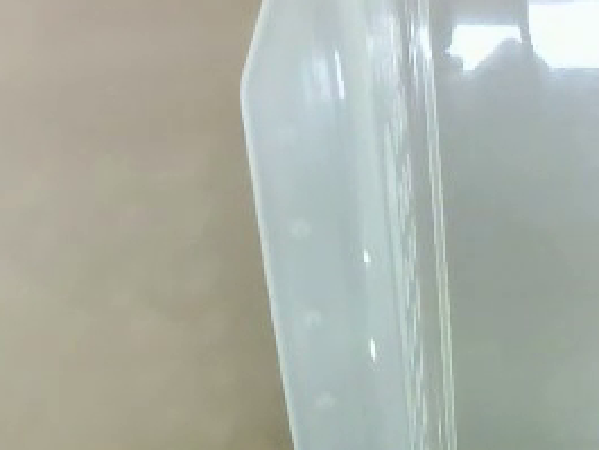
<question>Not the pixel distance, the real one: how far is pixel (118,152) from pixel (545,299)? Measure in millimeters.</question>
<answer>~94 mm</answer>
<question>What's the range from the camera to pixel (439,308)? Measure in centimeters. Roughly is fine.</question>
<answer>I'd say 18 cm.</answer>
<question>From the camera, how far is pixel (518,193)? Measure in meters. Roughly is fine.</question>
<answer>It's about 0.16 m away.</answer>
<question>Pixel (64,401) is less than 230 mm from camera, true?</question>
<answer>Yep.</answer>
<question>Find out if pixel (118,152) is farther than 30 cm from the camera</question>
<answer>Nope.</answer>
